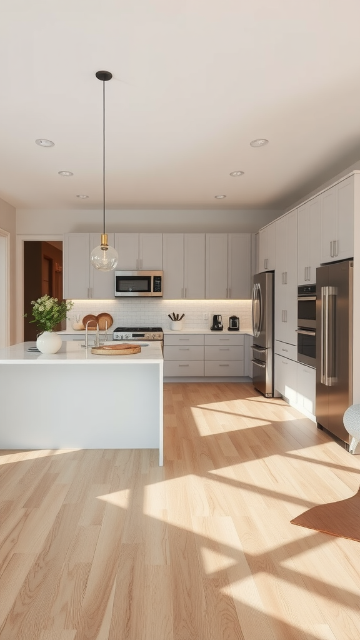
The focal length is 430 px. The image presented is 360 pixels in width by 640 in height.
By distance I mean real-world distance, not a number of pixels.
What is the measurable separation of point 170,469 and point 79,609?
1457 millimetres

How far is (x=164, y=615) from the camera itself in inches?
62.9

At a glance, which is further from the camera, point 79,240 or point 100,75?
point 79,240

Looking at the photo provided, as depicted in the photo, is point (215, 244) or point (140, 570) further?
point (215, 244)

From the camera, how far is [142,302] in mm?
6793

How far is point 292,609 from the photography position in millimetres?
1631

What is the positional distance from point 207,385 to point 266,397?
3.56 ft

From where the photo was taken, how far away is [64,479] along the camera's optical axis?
112 inches

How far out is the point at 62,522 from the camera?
89.8 inches

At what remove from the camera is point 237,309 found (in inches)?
270

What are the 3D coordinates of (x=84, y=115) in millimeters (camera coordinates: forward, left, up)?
(3363, 754, 1608)

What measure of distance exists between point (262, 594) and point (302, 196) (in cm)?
515

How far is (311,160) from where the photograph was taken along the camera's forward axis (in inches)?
172

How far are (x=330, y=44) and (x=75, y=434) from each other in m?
3.19

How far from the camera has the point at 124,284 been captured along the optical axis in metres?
6.38

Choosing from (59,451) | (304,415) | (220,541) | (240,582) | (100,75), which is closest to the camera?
(240,582)

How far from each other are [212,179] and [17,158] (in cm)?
218

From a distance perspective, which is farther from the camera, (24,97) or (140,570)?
(24,97)

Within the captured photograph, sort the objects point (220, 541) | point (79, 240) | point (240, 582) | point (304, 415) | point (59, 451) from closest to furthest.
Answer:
point (240, 582) < point (220, 541) < point (59, 451) < point (304, 415) < point (79, 240)

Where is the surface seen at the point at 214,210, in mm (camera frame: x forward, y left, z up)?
(6738, -536, 1726)

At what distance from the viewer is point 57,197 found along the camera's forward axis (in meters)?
6.02

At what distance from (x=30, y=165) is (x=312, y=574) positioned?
4.46m

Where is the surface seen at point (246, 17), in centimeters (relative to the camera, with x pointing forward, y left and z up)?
(221, -34, 156)
